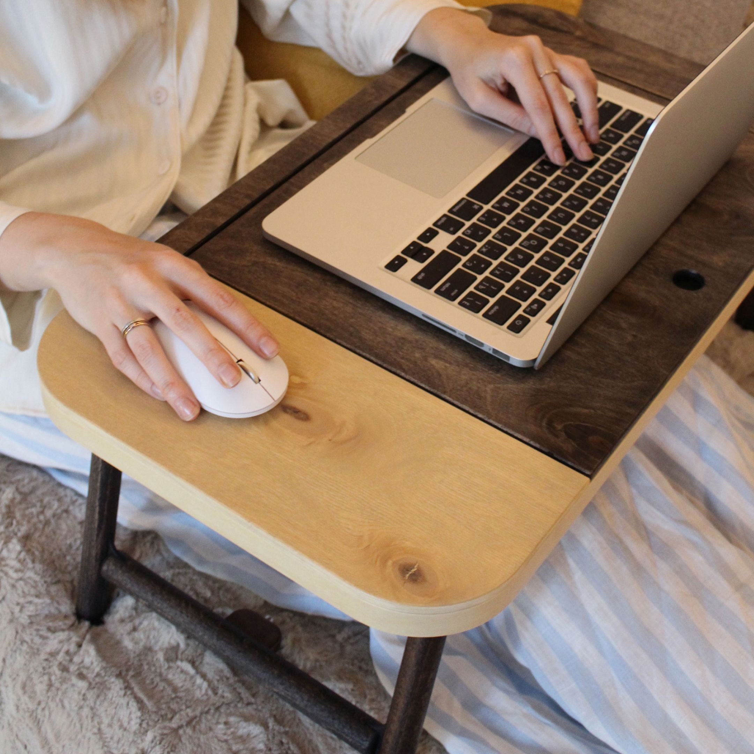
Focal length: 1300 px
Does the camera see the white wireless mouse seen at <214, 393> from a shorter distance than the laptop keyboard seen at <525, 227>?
Yes.

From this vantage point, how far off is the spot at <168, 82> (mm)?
1210 mm.

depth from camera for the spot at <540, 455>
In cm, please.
89.2 cm.

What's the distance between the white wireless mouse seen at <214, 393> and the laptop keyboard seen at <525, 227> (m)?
0.301 m.

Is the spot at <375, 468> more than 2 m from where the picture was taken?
No.

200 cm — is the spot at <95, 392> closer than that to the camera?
Yes.

